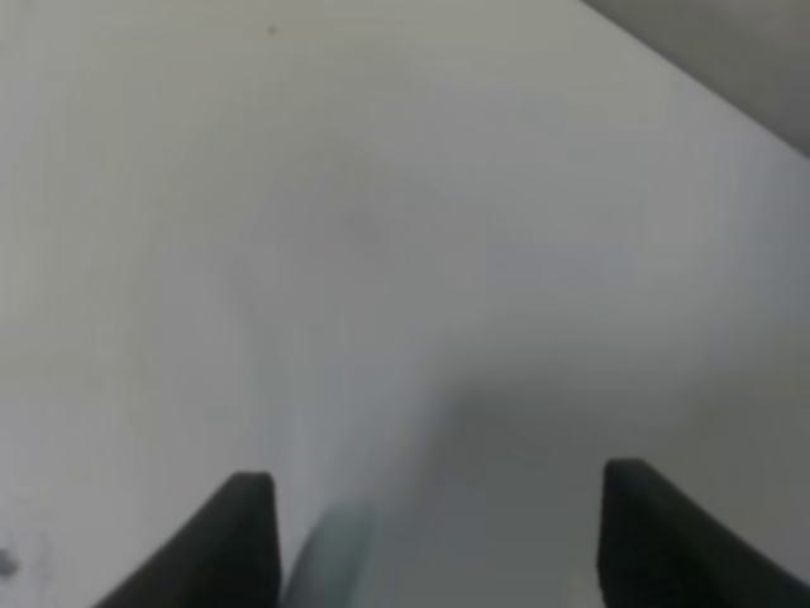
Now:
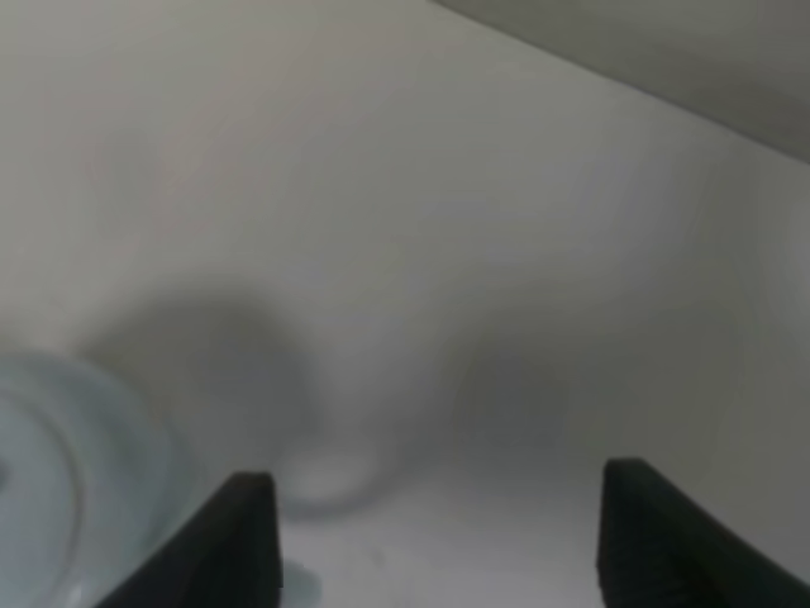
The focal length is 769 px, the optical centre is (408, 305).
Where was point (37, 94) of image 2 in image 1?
[381, 269]
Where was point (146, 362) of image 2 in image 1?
out of view
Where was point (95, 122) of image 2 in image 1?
[443, 319]
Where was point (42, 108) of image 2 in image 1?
[385, 289]
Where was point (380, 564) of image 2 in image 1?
out of view
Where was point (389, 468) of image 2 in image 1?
out of view
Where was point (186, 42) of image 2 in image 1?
[567, 238]
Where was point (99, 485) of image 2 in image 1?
out of view
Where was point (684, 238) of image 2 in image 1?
out of view
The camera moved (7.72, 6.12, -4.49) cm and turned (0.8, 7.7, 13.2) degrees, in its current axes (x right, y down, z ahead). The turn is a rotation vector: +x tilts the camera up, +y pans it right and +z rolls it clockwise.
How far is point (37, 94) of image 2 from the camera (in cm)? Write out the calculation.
Same point in image 1: (381, 269)
Lens distortion: small
Corrected for the turn = (381, 269) rotated by (-0.8, -7.7, -13.2) degrees = (271, 298)
Shift in x = 271 − 37 = 234 px
Pixels from centre = 271 − 408 = -137 px
Depth = (focal length × move right − pixels from centre × move ahead) / shift = (769 × 7.72 − (-137) × (-4.49)) / 234 = (5936.68 − 615.13) / 234 = 5321.55 / 234 = 22.7 cm
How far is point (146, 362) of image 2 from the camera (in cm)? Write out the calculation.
Same point in image 1: out of view, so can't triangulate
Depth ≈ 21.6 cm
